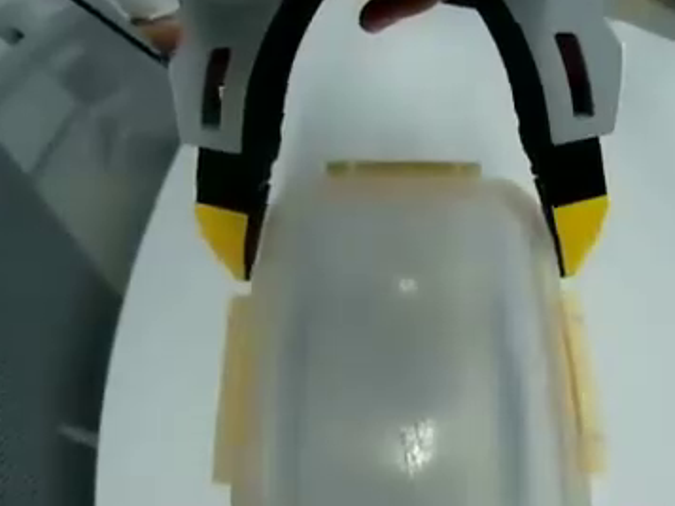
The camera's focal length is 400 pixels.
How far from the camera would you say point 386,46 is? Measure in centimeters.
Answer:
36.4
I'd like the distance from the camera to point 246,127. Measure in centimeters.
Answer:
12.3
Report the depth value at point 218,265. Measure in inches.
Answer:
9.4
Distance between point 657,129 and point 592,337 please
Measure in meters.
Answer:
0.250
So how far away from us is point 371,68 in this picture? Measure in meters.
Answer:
0.339
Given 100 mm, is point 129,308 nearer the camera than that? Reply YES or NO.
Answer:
NO
